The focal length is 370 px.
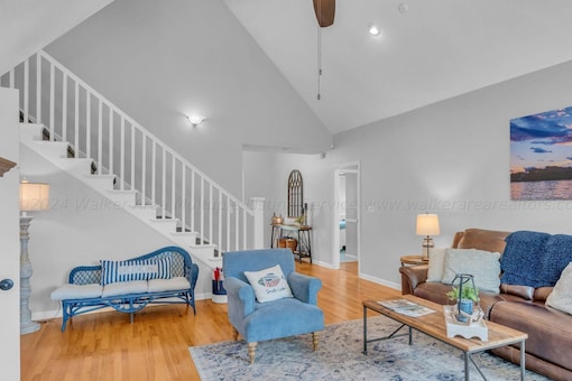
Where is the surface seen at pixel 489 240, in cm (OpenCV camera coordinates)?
(211, 52, 377)

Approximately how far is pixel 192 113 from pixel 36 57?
2.01m

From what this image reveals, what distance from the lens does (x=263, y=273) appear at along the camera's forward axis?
341 centimetres

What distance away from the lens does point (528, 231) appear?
11.8 feet

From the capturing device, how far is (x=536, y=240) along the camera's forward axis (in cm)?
333

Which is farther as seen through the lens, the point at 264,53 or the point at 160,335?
the point at 264,53

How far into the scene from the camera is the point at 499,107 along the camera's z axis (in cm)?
408

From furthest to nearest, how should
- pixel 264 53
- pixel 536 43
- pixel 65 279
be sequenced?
1. pixel 264 53
2. pixel 65 279
3. pixel 536 43

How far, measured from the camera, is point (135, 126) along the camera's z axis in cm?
461

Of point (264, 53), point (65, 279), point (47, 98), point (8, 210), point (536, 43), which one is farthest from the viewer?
point (264, 53)

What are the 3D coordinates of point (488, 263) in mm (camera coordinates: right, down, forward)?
(1963, 713, 3523)

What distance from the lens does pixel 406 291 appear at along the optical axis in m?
4.02

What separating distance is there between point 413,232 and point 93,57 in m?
5.09

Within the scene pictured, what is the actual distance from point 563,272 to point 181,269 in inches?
157

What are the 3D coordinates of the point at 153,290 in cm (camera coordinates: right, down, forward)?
(-143, 109, 406)

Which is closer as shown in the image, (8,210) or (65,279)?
(8,210)

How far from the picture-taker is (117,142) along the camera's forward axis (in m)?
5.56

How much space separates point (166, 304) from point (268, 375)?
2.30 m

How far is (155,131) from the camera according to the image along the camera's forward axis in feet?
18.8

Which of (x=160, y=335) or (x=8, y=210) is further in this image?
(x=160, y=335)

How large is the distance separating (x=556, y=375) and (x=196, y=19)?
6056 mm

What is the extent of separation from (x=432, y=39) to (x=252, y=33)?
3015 millimetres

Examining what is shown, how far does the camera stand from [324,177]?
7.38 meters
